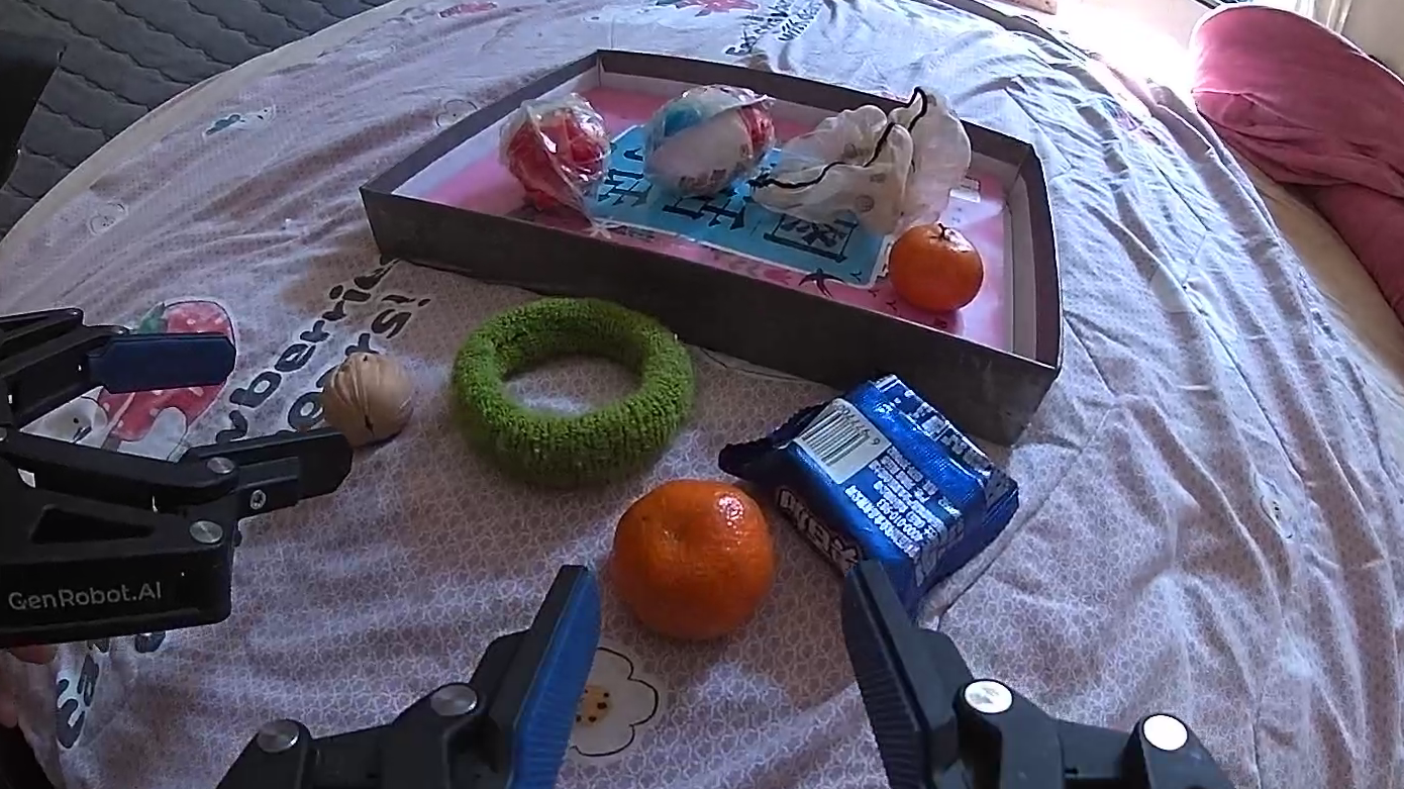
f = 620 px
[request] Report x, y, z in centimetres for the tangerine, relative to the camera, with axes x right, y down, z forward.
[reply] (-0.7, 3.1, 13.7)
[request] What translation vector, in centimetres, points from the camera to the blue snack packet? Axes: x right, y down, z forward.
[reply] (3.9, 1.6, 16.1)
